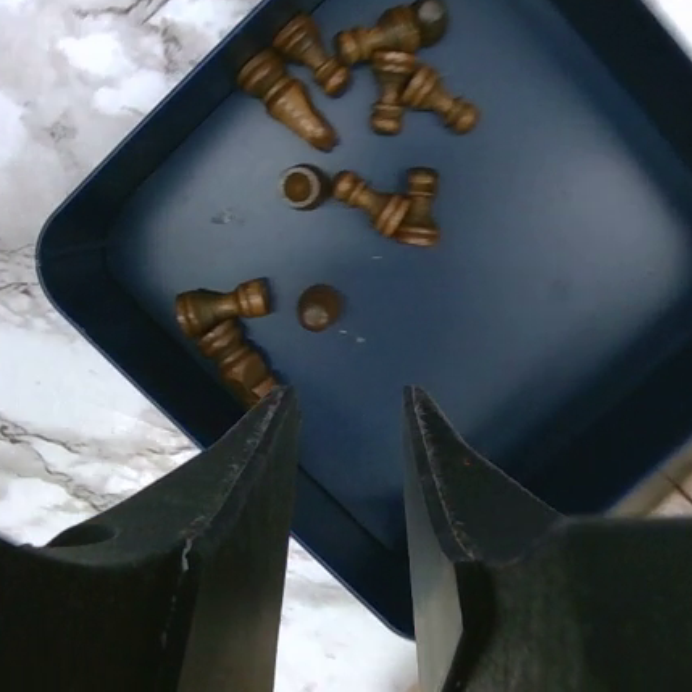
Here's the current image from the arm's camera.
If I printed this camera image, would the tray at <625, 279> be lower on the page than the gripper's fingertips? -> no
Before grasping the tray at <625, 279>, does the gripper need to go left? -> no
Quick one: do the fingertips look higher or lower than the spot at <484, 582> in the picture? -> higher
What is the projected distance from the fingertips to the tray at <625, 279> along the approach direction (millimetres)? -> 96
